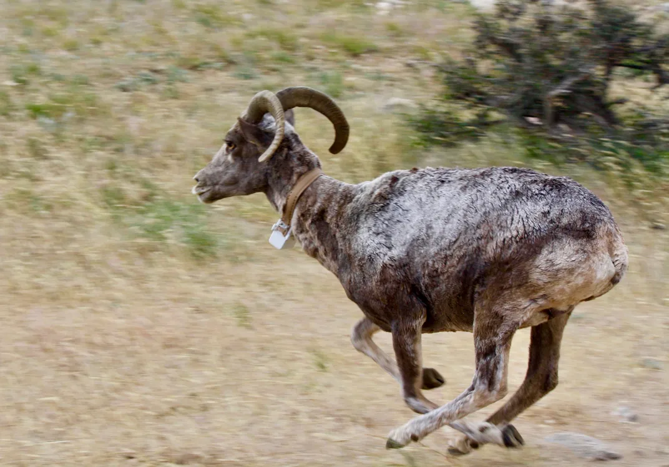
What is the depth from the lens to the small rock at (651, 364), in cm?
1606.2
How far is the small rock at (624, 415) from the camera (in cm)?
1397.3
